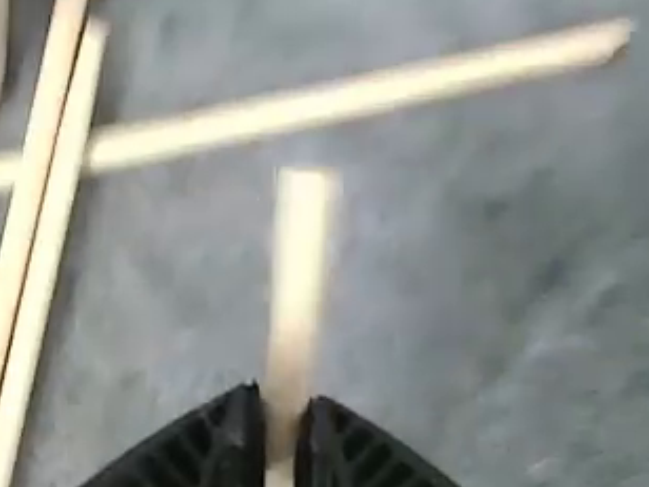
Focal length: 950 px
<question>How long would a straight line from the point at (152, 329) to the point at (89, 36) be, in millimeters? Roughly is fine. Don't use digits.</question>
<answer>Sixty-one millimetres.</answer>
<question>What depth would a depth sensor at the camera report for the point at (496, 209), in millimeters? Roughly is fine. Don't use digits.</question>
<answer>Two hundred three millimetres.</answer>
<question>What's the camera depth reading for the point at (89, 36), in millimeters? Roughly is fine. Don't use digits.</question>
<answer>One hundred ninety-six millimetres.</answer>
<question>Compute the norm of the vector from the point at (454, 15) to the point at (496, 209). Measure in millimeters. Roughly is fine. Don't use digits.</question>
<answer>Forty-two millimetres.</answer>
<question>Compute the norm of the vector from the point at (647, 47) to the point at (523, 5). Measure in millimeters. Roughly is fine. Don't use digits.</question>
<answer>Twenty-eight millimetres.</answer>
<question>Please tell me the depth of the point at (523, 5) as seen from the camera. Measure in millimeters. Roughly is fine. Don't use digits.</question>
<answer>Two hundred two millimetres.</answer>
<question>Let me know the depth of the point at (454, 15). Measure in millimeters. Roughly is fine. Don't use digits.</question>
<answer>Two hundred two millimetres.</answer>
